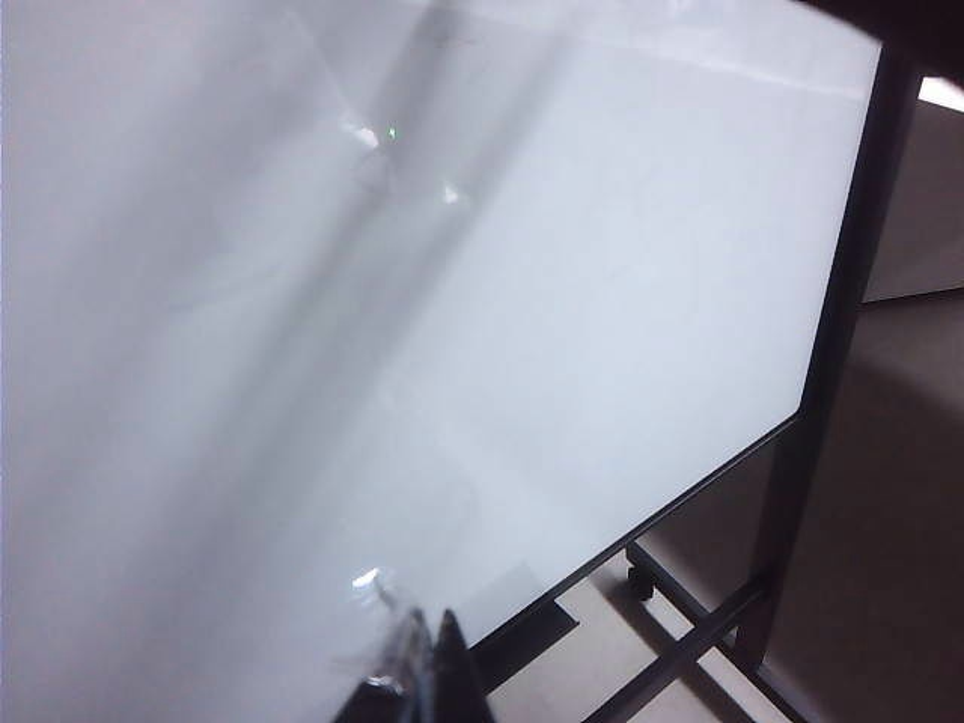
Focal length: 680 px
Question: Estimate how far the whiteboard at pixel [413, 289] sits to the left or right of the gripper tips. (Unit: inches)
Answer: 1.3 inches to the left, more or less.

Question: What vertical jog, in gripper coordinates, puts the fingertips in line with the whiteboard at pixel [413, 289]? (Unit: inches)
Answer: You'd move 1.9 inches down.

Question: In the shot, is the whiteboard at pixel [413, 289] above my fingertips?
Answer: Yes.

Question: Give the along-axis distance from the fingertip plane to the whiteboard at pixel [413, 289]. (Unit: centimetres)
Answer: Still 23.9 centimetres.

